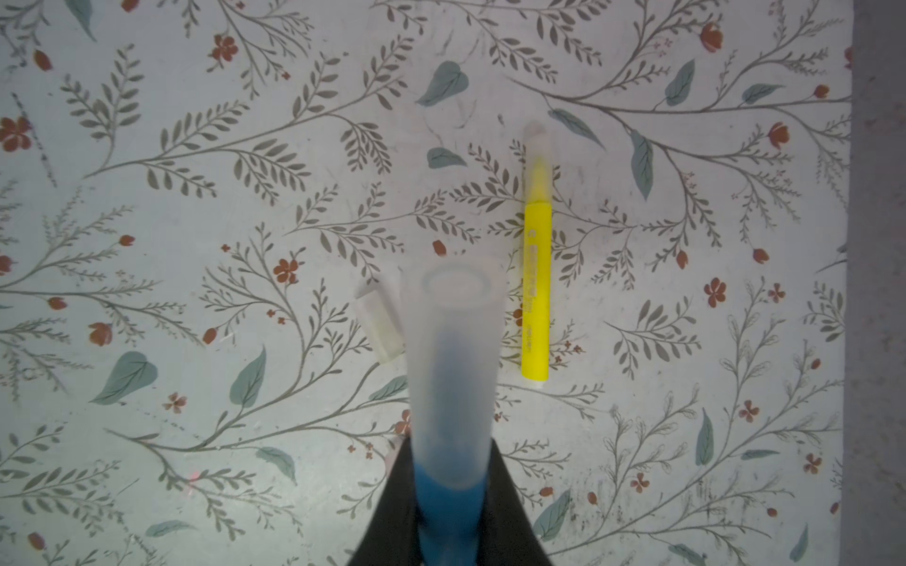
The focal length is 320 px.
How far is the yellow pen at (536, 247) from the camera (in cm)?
17.4
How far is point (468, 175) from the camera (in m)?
0.183
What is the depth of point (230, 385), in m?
0.172
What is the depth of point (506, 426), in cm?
19.0
